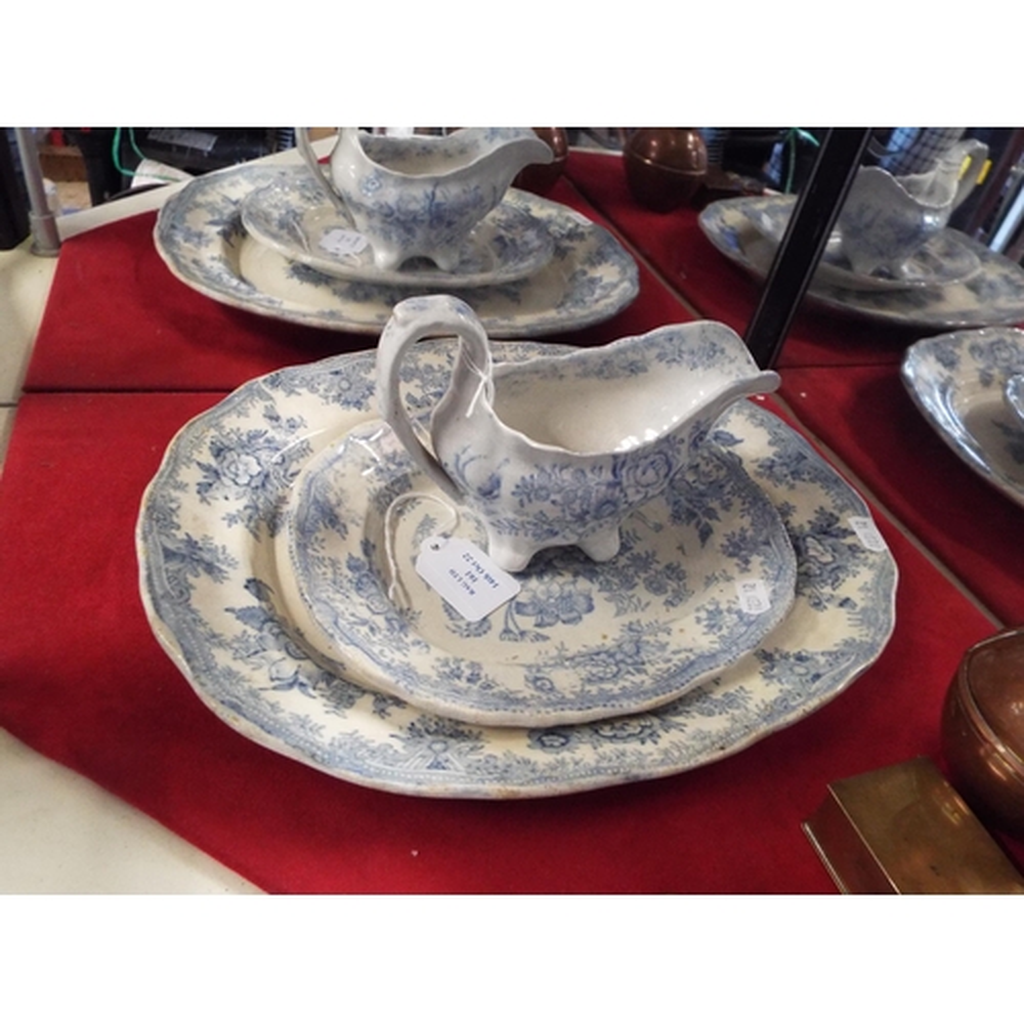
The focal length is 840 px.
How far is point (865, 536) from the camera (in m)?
0.625
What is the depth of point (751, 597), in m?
0.557
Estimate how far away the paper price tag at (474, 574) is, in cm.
57.0
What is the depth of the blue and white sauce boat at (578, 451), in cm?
54.3
